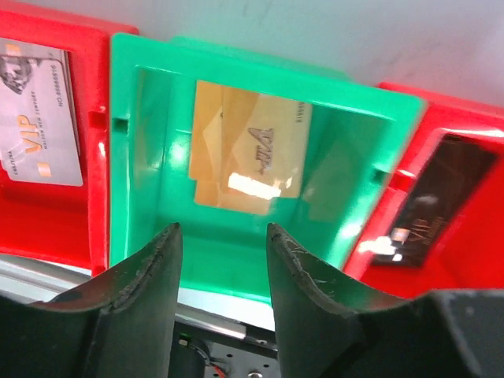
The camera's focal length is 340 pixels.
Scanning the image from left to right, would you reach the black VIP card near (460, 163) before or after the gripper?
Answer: After.
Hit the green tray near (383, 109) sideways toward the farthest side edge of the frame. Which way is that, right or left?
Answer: Left.
